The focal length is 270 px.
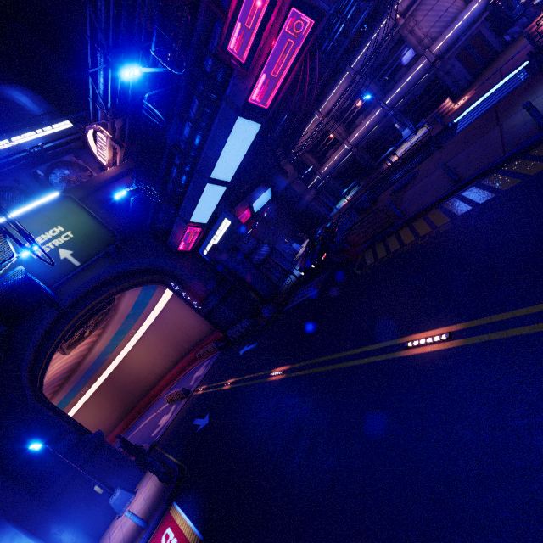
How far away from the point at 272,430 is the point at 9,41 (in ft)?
191

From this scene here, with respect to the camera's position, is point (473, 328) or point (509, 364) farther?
point (473, 328)

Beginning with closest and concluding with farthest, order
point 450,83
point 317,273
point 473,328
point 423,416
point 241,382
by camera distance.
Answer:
1. point 423,416
2. point 473,328
3. point 241,382
4. point 317,273
5. point 450,83

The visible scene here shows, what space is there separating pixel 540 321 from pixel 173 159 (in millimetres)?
19533

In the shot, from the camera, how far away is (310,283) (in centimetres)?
1906

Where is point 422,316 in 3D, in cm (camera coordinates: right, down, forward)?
(425, 127, 762)

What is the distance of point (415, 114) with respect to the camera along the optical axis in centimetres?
2688

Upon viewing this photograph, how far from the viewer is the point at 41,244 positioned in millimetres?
19234

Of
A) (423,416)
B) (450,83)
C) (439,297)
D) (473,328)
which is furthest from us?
(450,83)

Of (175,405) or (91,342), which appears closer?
(175,405)

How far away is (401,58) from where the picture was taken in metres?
24.7

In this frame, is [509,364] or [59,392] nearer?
[509,364]

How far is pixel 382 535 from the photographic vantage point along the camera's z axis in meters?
4.58

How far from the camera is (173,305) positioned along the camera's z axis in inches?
1252

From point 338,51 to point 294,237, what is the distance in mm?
18773

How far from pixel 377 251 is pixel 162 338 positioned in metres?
32.1

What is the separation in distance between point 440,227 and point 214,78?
39.3 ft

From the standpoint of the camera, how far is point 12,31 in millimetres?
35562

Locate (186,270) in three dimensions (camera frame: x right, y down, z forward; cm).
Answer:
(-771, -12, 2456)

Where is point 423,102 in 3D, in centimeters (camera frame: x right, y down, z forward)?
(1458, -1620, 2598)

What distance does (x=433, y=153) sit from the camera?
17328 mm

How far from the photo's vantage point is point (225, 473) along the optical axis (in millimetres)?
10023

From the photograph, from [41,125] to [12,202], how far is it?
7592 millimetres
